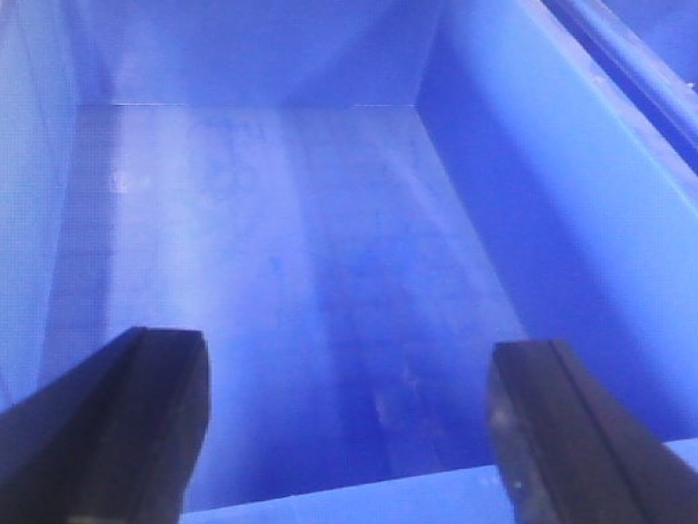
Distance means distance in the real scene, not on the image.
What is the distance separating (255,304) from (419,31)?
28.8 cm

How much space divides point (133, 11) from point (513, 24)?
0.29 metres

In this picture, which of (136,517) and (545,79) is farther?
(545,79)

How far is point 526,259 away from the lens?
449 millimetres

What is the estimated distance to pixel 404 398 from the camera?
1.330ft

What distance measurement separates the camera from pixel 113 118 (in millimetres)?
555

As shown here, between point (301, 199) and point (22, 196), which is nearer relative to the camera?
point (22, 196)

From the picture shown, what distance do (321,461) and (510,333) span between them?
15.6 cm

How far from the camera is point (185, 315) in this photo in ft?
1.40

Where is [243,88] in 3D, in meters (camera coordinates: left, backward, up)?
(0.093, -0.579, 0.153)

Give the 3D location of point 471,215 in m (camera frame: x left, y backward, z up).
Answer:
(-0.096, -0.522, 0.036)

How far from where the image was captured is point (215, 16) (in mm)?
524

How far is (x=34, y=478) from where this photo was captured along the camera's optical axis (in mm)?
73

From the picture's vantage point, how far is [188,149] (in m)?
0.54

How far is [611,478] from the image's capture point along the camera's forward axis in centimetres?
8.1

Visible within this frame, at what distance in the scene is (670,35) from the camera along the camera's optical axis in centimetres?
65.0

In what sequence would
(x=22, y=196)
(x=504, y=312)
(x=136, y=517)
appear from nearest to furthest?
(x=136, y=517) < (x=22, y=196) < (x=504, y=312)

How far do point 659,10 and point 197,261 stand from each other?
1.610 ft

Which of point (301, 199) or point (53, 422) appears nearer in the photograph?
point (53, 422)

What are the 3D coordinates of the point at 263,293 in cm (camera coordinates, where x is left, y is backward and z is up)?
(5.7, -44.7, -2.1)

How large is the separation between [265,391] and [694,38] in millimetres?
553

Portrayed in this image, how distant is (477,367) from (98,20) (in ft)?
1.25

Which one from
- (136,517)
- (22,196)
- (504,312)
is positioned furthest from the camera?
(504,312)
